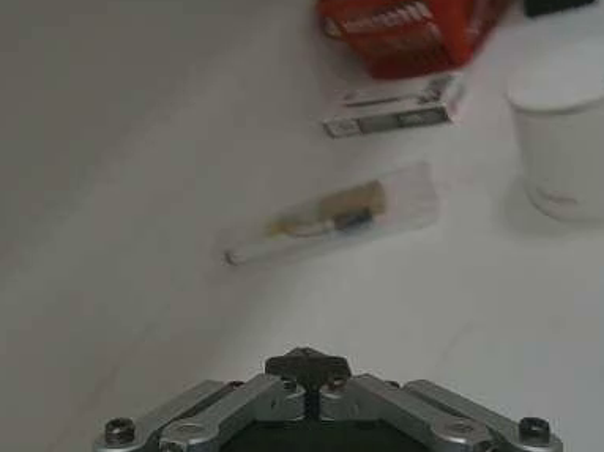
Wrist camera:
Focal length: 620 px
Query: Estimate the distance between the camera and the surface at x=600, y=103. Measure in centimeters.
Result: The camera is 37.2 centimetres from the surface at x=600, y=103.
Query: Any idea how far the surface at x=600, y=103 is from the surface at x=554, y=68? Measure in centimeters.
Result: approx 4.9 centimetres
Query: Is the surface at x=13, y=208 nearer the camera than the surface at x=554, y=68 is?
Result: No.
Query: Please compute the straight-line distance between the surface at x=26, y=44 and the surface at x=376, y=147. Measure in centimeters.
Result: I'd say 33.7 centimetres.
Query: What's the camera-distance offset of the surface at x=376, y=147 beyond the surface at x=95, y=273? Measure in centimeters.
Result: I'd say 10.6 centimetres.
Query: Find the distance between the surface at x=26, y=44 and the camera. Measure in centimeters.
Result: The camera is 47.2 centimetres from the surface at x=26, y=44.
